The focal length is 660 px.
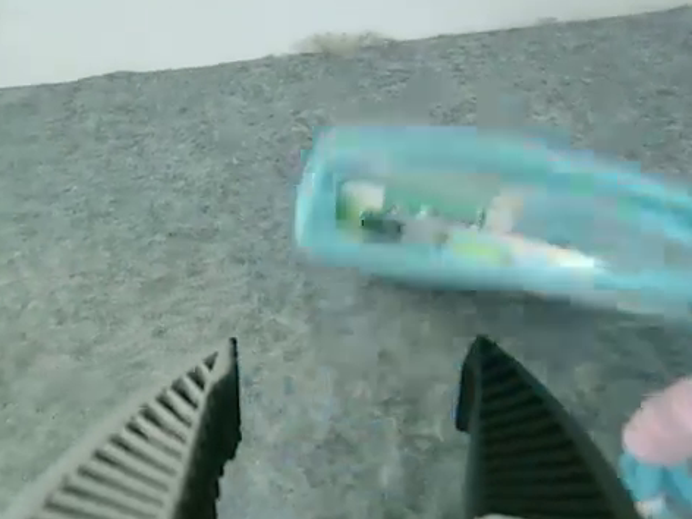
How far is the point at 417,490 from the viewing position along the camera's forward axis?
25.1 cm

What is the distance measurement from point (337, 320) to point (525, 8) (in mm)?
292

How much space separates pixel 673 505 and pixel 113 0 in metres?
0.412

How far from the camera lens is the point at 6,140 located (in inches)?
16.28

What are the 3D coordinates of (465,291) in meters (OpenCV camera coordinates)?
(0.056, 0.015, 0.316)

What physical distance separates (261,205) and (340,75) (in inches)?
5.28

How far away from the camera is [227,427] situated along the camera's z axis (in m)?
0.118

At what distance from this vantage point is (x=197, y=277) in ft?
1.074

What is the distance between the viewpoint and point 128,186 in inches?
14.86

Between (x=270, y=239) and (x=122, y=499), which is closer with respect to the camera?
(x=122, y=499)

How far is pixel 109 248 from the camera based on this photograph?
34.4 cm

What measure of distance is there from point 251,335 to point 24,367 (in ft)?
0.340

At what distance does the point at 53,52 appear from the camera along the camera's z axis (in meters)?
0.442

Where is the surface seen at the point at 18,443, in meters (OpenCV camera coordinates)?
(-0.135, 0.076, 0.269)

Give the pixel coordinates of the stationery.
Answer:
[430, 213]

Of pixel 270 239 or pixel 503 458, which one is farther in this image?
pixel 270 239

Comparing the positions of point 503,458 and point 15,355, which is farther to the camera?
point 15,355

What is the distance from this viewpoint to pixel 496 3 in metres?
0.463
